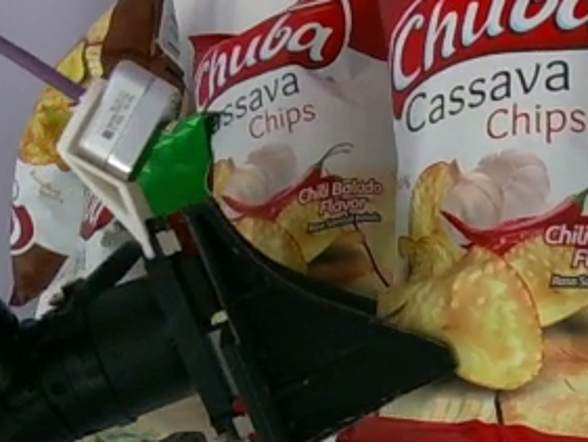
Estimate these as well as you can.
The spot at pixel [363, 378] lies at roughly 32.7 cm from the camera.
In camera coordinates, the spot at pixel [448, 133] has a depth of 35.6 cm.
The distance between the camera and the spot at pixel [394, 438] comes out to 35.8 cm.
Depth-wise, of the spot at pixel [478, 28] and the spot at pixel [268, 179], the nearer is the spot at pixel [478, 28].
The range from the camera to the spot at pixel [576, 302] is 30.9 cm.
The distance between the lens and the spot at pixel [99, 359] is 33.8 cm.
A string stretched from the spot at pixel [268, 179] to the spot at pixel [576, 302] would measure 20.9 cm.
